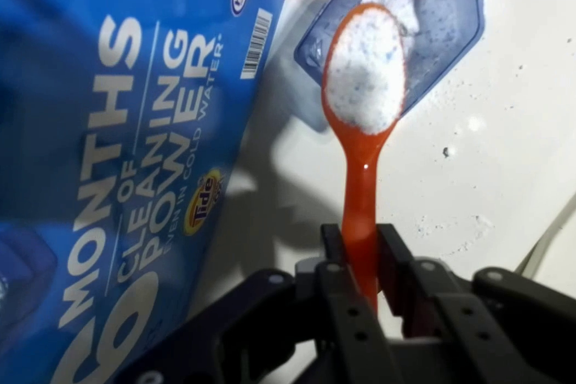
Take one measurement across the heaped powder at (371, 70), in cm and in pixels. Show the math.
Real size ~ 3.0 cm
Opposite edges: (327, 66), (405, 74)
Size in pixels = sqrt((405 - 327)**2 + (74 - 66)**2) = 78 px
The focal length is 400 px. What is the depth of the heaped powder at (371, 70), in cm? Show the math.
Depth = focal length * real size / size in pixels = 400 * 3.0 / 78 = 15.4 cm
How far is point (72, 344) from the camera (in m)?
0.17
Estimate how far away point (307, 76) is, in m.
0.26
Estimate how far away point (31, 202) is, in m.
0.12
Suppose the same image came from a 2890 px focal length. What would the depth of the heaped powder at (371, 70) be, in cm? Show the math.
Depth = focal length * real size / size in pixels = 2890 * 3.0 / 78 = 111.2 cm
